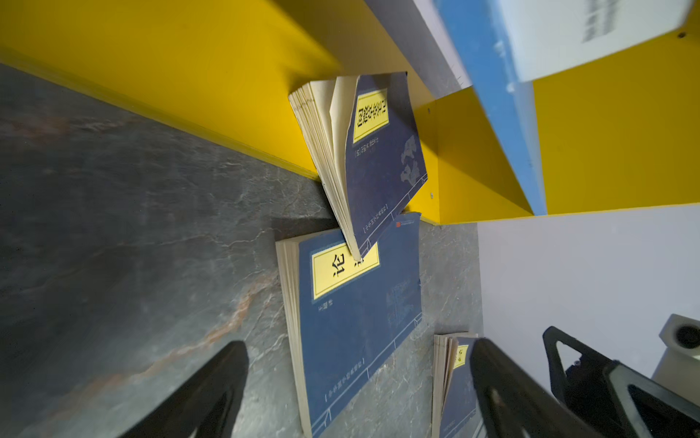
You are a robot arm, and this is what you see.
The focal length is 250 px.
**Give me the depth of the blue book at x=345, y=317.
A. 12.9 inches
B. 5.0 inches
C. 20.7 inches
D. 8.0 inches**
D.

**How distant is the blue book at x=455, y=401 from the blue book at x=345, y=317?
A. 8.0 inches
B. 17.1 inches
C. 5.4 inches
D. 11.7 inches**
D.

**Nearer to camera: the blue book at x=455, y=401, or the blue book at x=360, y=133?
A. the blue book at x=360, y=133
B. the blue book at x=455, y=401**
A.

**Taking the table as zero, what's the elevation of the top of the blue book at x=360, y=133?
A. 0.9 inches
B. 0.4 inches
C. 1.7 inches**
C.

